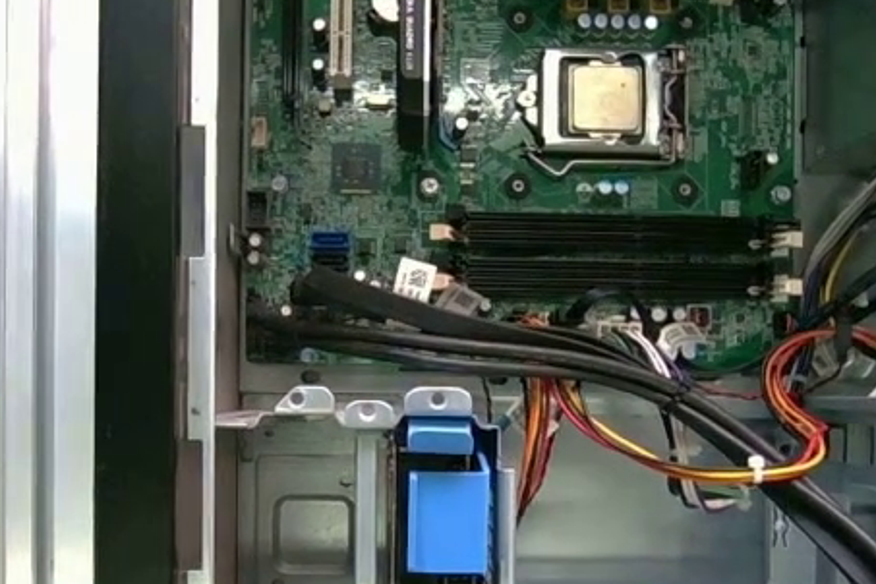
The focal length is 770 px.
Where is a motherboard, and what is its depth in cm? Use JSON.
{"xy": [509, 120], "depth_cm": 33.6}
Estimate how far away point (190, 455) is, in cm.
18.4
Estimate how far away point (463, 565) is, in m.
0.197
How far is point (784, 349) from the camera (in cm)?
31.3
